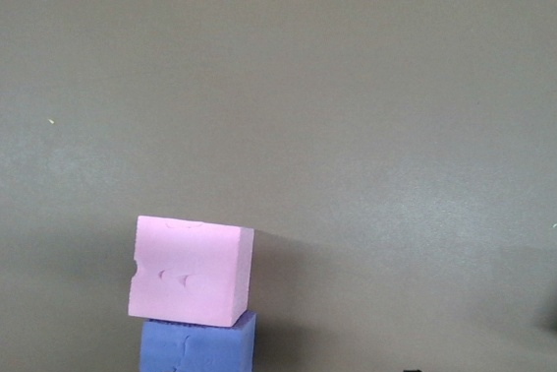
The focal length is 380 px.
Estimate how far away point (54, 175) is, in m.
0.278
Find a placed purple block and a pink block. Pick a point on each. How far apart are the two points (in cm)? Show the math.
Placed purple block: at (210, 358), depth ≈ 22.4 cm
Pink block: at (191, 279), depth ≈ 22.4 cm
Difference in the image plane ≈ 4.8 cm
Depth difference = 22.4 − 22.4 = 0.0 cm
Straight-line distance = √(difference in the image plane² + depth difference²) = √(4.8² + 0.0²) = 4.8 cm
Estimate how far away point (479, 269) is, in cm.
28.2
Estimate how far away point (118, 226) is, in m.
0.279
